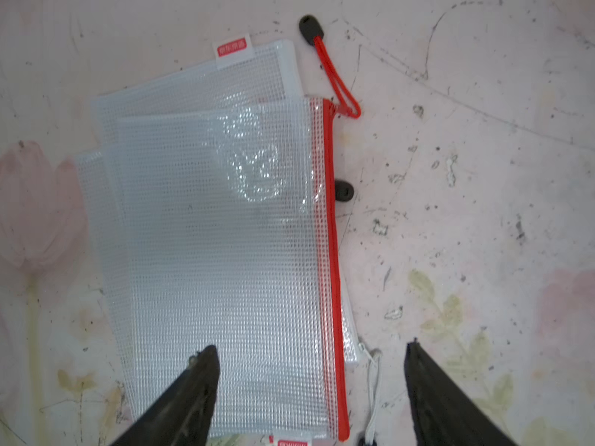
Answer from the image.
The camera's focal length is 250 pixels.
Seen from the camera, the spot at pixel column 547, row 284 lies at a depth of 6.7 inches.
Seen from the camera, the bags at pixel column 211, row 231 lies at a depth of 7.9 inches.
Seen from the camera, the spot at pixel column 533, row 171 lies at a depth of 6.6 inches.
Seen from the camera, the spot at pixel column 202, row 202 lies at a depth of 7.9 inches.
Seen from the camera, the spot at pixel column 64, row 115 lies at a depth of 8.6 inches.
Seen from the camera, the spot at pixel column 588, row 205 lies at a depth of 6.4 inches.
